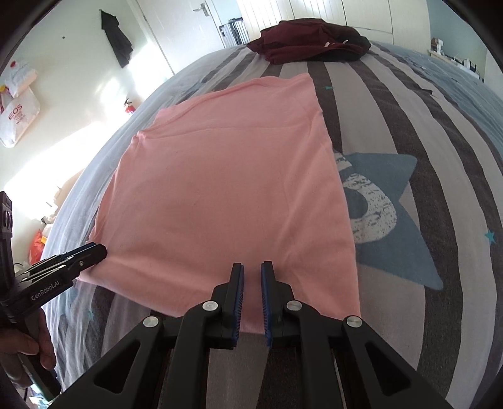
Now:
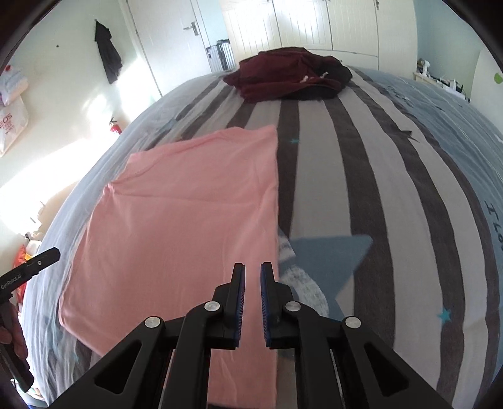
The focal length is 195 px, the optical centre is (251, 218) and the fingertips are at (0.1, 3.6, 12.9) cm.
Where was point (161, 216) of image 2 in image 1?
[204, 143]
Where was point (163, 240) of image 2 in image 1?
[210, 161]
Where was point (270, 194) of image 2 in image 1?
[319, 118]
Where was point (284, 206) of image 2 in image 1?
[332, 131]
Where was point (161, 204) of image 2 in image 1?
[204, 134]
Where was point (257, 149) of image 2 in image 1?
[297, 89]
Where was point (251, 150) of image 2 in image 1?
[291, 90]
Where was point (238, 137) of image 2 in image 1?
[274, 84]
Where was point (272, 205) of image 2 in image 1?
[323, 125]
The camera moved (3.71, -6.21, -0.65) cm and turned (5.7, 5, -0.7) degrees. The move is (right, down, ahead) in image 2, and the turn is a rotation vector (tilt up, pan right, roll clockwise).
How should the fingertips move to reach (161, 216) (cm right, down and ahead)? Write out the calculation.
In image 1: (204, 143)
Lens distortion: too large to triangulate
Estimated depth: about 21.4 cm
Right of the camera: about -10.8 cm
Down from the camera: about -0.3 cm
Offset = (right, down, depth) - fingertips = (-10.8, -0.3, 21.4) - (0.1, 3.6, 12.9) = (-10.9, -3.9, 8.5) cm
Would closing now pinch that exact spot? no
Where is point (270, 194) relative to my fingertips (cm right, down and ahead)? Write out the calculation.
In image 1: (319, 118)
Lens distortion: too large to triangulate
Estimated depth: about 19.8 cm
Right of the camera = (x - centre x) * depth / focal length = (270 - 251) * 19.8 / 195 = 1.9 cm
Down from the camera = (y - centre y) * depth / focal length = (194 - 218) * 19.8 / 195 = -2.4 cm
Offset = (right, down, depth) - fingertips = (1.9, -2.4, 19.8) - (0.1, 3.6, 12.9) = (1.8, -6.0, 6.9) cm
Would closing now pinch that exact spot? no
